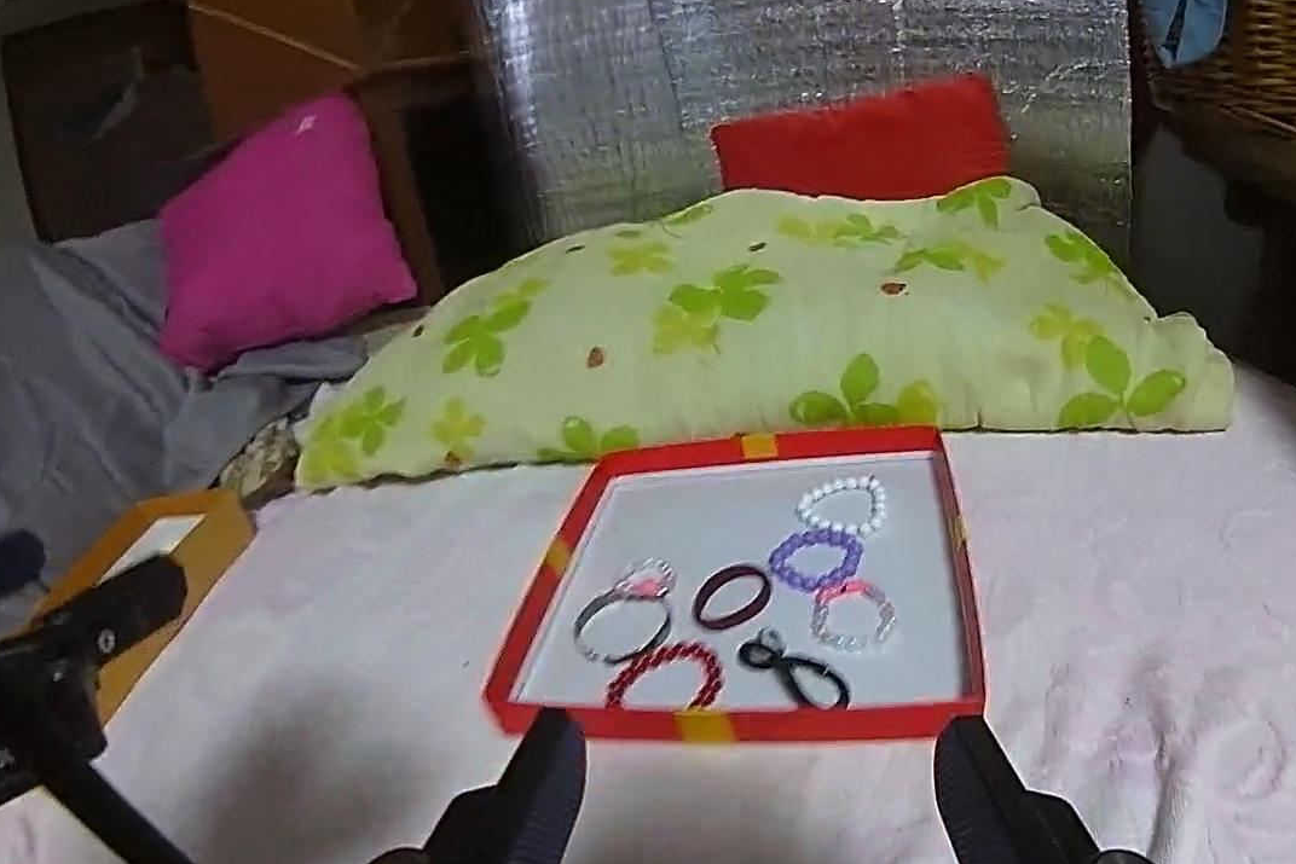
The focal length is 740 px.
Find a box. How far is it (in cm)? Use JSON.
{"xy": [703, 509], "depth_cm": 54.5}
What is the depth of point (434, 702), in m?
0.428
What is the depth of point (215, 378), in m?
0.770
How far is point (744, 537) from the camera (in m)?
0.509
